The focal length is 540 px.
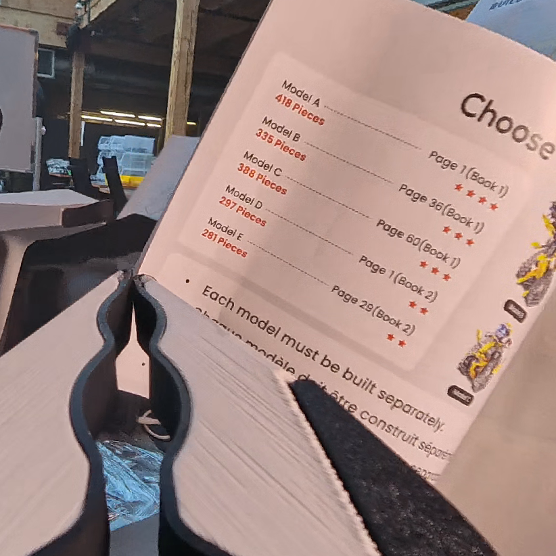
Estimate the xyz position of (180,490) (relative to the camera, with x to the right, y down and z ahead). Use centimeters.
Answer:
(-1.4, 3.0, 7.2)

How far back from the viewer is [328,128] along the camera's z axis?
0.154 metres

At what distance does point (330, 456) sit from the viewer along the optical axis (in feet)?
0.275

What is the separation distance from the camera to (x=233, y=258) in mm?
149

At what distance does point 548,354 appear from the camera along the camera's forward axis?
0.656 feet

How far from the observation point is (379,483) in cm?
8.1

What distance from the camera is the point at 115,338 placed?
11.1cm

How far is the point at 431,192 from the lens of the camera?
0.155m

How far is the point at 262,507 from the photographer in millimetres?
73

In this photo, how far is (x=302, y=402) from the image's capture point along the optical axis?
0.094 m
